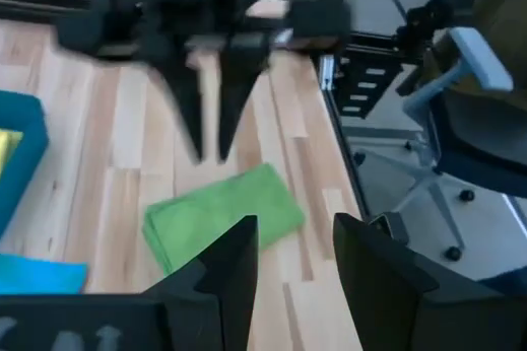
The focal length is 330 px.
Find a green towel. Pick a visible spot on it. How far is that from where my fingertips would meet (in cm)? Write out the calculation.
Where the fingertips would meet: at (294, 229), depth ≈ 11.0 cm
Green towel: at (190, 219), depth ≈ 42.8 cm
Forward = object depth − fingertip depth = 42.8 − 11.0 = 31.8 cm
Right of the fingertips ≈ -10.6 cm
Down from the fingertips ≈ 4.4 cm
Total distance = √(forward² + right² + down²) = √(31.8² + (-10.6)² + 4.4²) = 33.8 cm
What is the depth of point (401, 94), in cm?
140.7
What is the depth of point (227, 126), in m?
0.25
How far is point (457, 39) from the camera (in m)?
0.99
